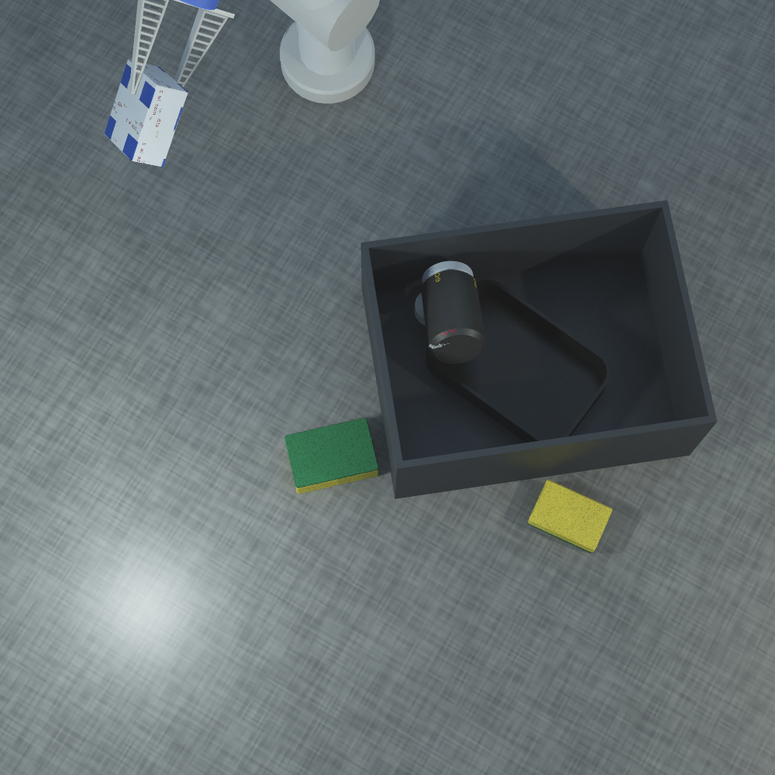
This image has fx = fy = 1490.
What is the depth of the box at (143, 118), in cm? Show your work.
Real size ≈ 12.3 cm
Edge pixels: (130, 160), (160, 68)
Size in pixels = sqrt((160 - 130)^2 + (160 - 68)^2) = 97 px
Distance = focal length * real size / size in pixels = 1490 * 12.3 / 97 = 188.9 cm
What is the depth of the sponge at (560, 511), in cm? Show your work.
Real size ≈ 9.2 cm
Edge pixels: (537, 501), (602, 531)
Size in pixels = sqrt((602 - 537)^2 + (531 - 501)^2) = 72 px
Distance = focal length * real size / size in pixels = 1490 * 9.2 / 72 = 190.4 cm
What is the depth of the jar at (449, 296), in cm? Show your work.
Real size ≈ 13.6 cm
Edge pixels: (445, 261), (459, 363)
Size in pixels = sqrt((459 - 445)^2 + (363 - 261)^2) = 103 px
Distance = focal length * real size / size in pixels = 1490 * 13.6 / 103 = 196.7 cm
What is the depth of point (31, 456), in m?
2.00
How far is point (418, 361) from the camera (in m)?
2.04
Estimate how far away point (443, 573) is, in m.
1.96
